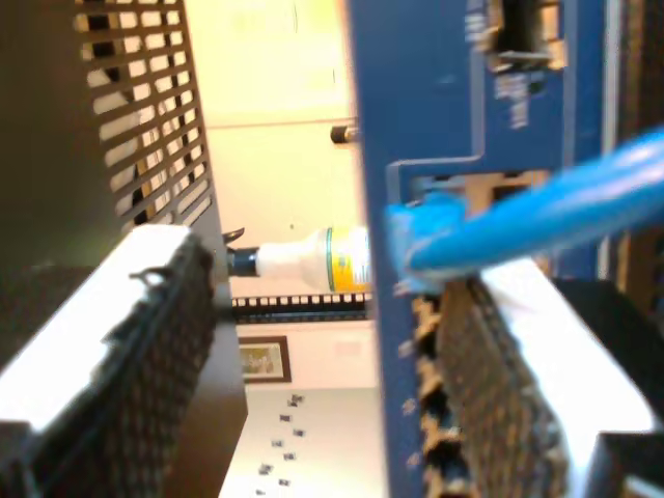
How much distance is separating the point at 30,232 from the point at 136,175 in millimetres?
116

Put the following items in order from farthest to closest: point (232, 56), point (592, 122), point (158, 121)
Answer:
point (232, 56) → point (158, 121) → point (592, 122)

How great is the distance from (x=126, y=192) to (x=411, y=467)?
0.282 meters

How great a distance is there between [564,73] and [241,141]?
250.1 centimetres

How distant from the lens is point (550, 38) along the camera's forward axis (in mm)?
110

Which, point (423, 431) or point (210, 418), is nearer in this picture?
point (423, 431)

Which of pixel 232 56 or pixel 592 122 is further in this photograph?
pixel 232 56

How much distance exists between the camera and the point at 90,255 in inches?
13.13

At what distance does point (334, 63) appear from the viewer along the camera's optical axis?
101.63 inches

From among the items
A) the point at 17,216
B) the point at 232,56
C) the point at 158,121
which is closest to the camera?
the point at 17,216

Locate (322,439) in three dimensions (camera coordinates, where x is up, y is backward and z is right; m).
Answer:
(-0.806, -2.654, -0.073)

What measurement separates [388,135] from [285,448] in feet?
8.767

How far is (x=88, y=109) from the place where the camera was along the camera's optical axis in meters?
0.333

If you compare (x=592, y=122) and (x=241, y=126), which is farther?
(x=241, y=126)

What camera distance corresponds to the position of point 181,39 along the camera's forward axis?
0.481 meters

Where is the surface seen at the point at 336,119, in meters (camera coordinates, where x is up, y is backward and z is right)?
(0.524, -2.607, -0.012)

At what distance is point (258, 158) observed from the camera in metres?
2.572

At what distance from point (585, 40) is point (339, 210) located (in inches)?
100.95

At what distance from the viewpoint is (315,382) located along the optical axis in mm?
2739

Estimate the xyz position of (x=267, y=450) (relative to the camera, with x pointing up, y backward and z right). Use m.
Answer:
(-0.847, -2.636, -0.301)

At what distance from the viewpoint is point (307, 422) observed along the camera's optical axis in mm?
2671

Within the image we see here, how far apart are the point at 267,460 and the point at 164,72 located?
7.912ft

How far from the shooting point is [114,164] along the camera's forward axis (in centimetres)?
36.1
